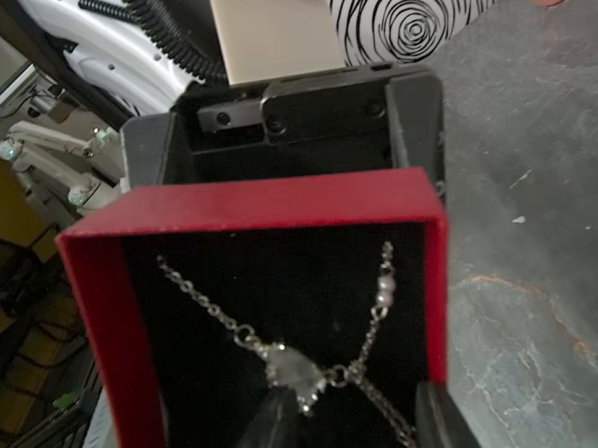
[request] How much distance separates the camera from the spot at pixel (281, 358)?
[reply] 5 in
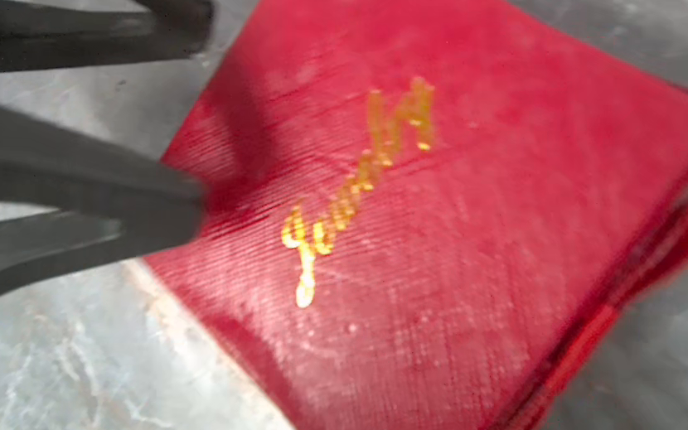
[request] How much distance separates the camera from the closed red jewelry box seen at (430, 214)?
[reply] 4 in
